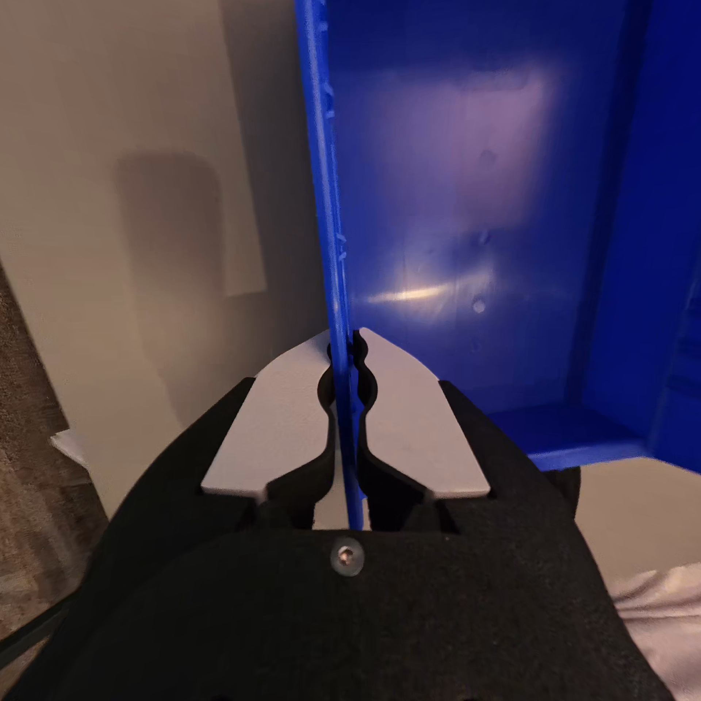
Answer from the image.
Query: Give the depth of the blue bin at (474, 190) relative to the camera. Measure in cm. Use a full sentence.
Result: The z-distance from the camera to the blue bin at (474, 190) is 17.8cm.
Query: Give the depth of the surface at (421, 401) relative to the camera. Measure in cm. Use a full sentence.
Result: The z-distance from the camera to the surface at (421, 401) is 8.8cm.
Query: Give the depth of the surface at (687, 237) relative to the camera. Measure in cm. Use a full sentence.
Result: The z-distance from the camera to the surface at (687, 237) is 16.0cm.
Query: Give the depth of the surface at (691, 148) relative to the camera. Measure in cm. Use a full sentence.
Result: The z-distance from the camera to the surface at (691, 148) is 15.5cm.
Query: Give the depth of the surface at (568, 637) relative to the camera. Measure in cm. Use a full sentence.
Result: The z-distance from the camera to the surface at (568, 637) is 4.1cm.
